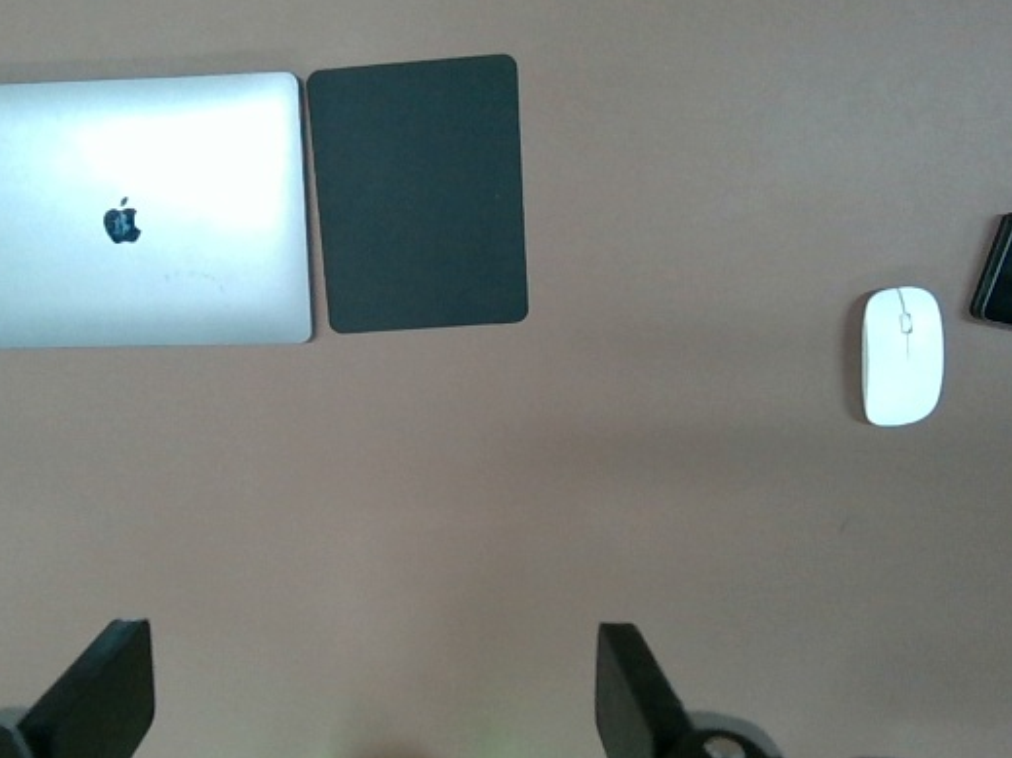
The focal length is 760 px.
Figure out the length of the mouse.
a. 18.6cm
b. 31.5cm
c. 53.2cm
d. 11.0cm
d.
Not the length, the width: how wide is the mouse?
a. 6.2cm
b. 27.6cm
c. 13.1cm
a.
